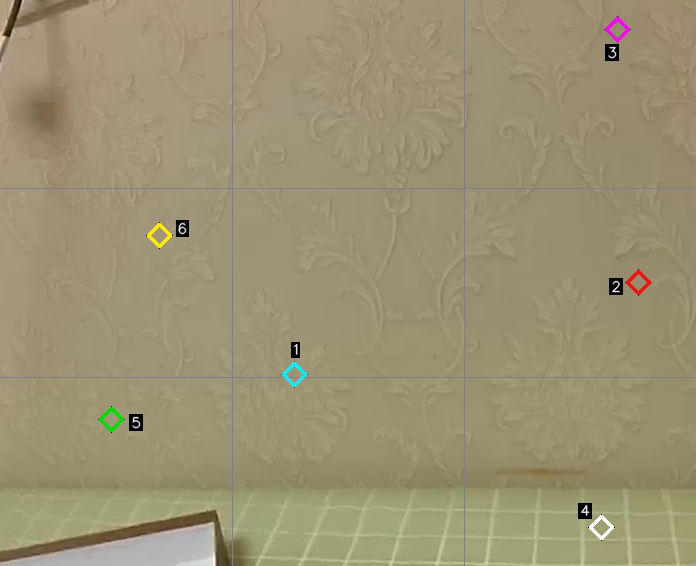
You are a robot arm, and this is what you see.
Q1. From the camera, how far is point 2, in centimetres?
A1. approximately 58.0 cm

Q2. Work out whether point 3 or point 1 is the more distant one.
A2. point 1

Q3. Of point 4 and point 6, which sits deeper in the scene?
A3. point 6

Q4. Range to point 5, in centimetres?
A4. approximately 73.8 cm

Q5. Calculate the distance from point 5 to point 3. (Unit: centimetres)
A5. approximately 58.4 cm

